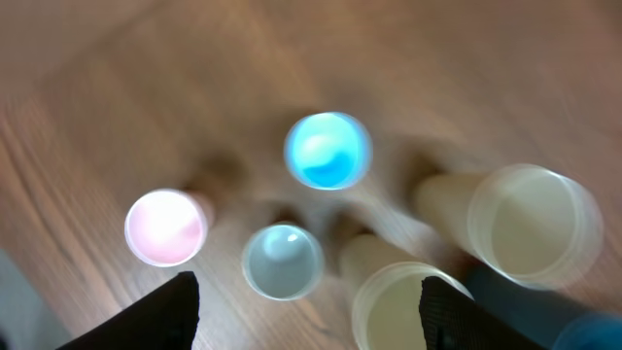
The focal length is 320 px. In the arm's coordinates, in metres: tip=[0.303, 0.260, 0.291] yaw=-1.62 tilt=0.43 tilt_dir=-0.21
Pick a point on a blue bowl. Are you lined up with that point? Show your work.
Blue bowl: pixel (327, 141)
Where the gripper would land: (293, 193)
Gap right in the image ≈ 0.040 m
Gap up in the image ≈ 0.066 m
Image right, in the arm's axes = (cos(yaw), sin(yaw)) = (cos(-1.62), sin(-1.62)) = (-0.049, -0.999)
Image up, in the arm's axes = (-sin(yaw), cos(yaw)) = (0.999, -0.049)
Move = gap right · image right + gap up · image up = 0.040 · (-0.049, -0.999) + 0.066 · (0.999, -0.049) = (0.064, -0.043) m
Goal = tip + move = (0.303, 0.260) + (0.064, -0.043) = (0.367, 0.217) m
Length of the move = √(0.064² + (-0.043)²) = 0.077 m
Lined up (within 0.02 m)? 0.077 ≥ 0.02, so no
